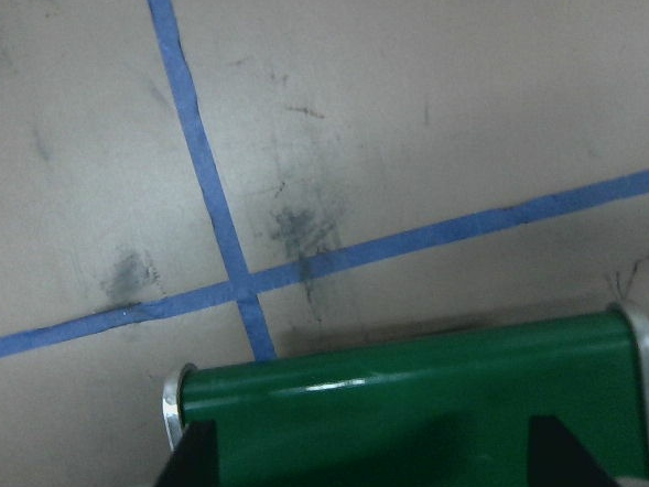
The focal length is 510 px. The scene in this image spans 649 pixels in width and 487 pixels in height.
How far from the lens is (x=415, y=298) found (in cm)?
23.5

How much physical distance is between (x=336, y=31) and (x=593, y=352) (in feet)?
0.544

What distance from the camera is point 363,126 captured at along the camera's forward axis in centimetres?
23.0

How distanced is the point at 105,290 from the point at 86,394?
0.181 ft

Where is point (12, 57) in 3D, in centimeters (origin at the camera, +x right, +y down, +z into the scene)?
(-14.9, -8.9, 24.4)

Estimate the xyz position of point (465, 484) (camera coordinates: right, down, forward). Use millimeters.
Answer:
(47, 81, 170)

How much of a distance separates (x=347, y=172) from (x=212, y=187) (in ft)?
0.210

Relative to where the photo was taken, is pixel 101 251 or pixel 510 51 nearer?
pixel 510 51

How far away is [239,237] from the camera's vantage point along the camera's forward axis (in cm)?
24.1

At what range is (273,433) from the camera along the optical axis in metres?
0.174

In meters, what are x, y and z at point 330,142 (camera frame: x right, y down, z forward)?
(0.003, -0.046, 0.232)

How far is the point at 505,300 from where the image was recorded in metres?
0.231

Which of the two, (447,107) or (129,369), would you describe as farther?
(129,369)

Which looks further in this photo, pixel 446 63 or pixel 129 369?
pixel 129 369

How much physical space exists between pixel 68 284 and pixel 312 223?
0.411ft

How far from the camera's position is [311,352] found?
243mm

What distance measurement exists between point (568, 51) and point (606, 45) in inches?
0.63

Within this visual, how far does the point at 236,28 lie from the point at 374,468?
19.3cm

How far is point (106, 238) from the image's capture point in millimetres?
248

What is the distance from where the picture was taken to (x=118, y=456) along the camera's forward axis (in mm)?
259

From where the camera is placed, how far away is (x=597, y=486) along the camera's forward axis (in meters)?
0.109
